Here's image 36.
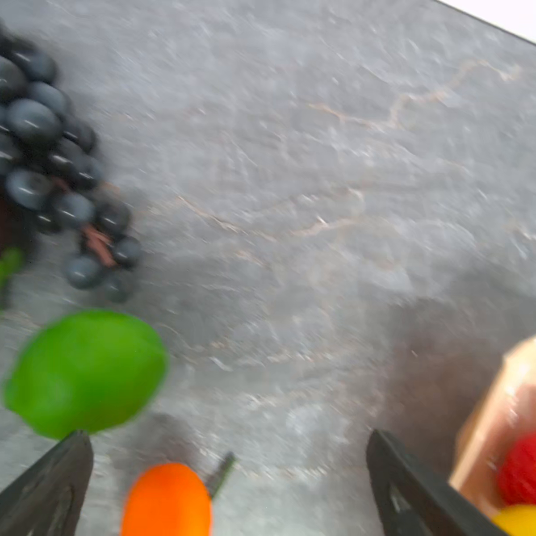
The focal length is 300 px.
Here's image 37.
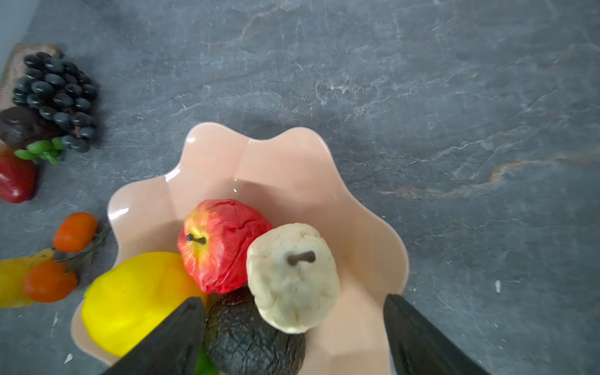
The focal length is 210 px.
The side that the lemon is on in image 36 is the right.
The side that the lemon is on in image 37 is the left.
